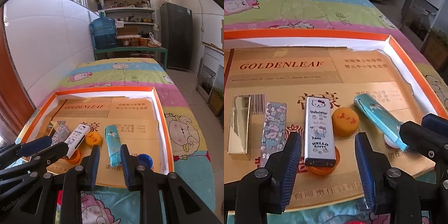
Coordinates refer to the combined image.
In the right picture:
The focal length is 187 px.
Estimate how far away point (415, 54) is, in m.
0.353
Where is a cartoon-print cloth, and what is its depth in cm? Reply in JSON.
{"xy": [284, 9], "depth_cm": 37.6}
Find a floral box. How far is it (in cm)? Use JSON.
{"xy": [274, 127], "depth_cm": 15.7}
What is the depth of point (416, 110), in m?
0.236
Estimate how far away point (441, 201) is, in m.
0.057
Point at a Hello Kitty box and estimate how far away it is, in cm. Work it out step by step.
Pixel: (319, 131)
Edges: (304, 133), (332, 133)
Span in the image = 332 − 304 = 28 px
True span ≈ 2.5 cm
Depth = focal length × true span / span in the image = 187 × 2.5 / 28 = 16.7 cm
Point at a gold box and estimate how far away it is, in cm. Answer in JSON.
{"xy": [239, 127], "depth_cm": 15.0}
